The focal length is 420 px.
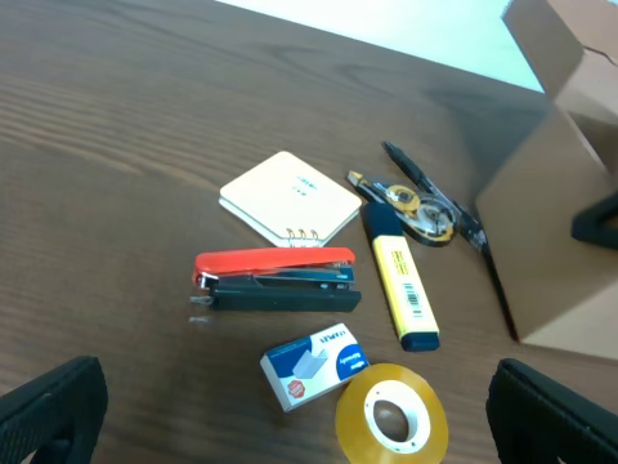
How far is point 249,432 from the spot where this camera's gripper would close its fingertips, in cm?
13.1

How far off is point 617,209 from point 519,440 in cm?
19.3

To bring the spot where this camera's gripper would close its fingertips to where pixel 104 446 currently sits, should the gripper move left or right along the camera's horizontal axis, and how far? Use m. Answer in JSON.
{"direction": "left", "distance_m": 0.088}

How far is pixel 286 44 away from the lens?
0.50 metres

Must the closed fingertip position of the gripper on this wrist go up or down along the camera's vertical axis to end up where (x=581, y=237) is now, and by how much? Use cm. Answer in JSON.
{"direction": "up", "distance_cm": 3.0}

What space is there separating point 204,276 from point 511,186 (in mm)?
240

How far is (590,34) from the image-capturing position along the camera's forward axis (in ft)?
1.18

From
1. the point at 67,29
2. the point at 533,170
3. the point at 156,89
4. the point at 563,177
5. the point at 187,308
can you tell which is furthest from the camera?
the point at 67,29

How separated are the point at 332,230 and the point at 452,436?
0.476 ft

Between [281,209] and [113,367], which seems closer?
[113,367]

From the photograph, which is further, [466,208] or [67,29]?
[67,29]

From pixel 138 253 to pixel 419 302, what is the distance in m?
0.18

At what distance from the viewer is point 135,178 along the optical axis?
0.30 m

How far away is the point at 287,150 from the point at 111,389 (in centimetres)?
23.4

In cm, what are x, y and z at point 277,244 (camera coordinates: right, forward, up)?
(-2.2, 28.1, -0.8)

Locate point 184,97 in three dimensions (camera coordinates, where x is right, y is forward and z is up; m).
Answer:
(-0.114, 0.378, 0.123)

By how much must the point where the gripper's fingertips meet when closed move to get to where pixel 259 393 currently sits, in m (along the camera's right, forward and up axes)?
(-0.022, 0.124, -0.051)

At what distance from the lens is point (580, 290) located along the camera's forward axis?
24.1cm

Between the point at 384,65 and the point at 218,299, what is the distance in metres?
0.41

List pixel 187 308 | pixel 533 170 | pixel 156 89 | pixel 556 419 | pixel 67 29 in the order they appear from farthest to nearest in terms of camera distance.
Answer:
1. pixel 67 29
2. pixel 156 89
3. pixel 533 170
4. pixel 187 308
5. pixel 556 419

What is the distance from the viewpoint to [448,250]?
1.089 ft

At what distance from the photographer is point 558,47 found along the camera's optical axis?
0.31 metres

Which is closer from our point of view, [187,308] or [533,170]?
[187,308]

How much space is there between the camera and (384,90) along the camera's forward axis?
485mm

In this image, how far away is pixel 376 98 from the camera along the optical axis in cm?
46.8

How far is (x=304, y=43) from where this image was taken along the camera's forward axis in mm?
518

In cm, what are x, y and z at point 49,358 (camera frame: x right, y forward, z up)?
(-13.0, 20.2, -6.3)
